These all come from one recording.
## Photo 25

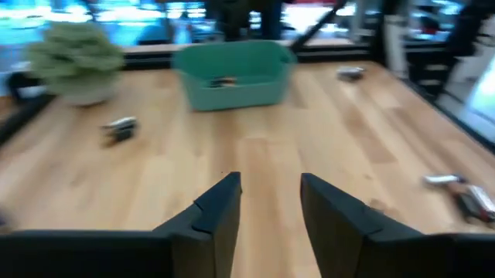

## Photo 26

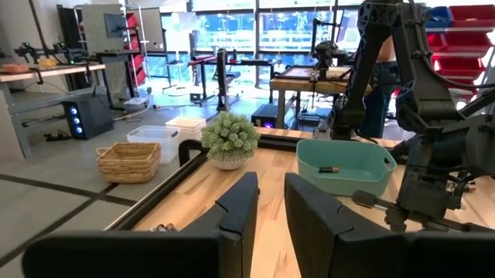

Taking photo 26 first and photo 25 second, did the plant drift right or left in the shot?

left

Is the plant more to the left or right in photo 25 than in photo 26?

left

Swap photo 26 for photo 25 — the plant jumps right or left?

left

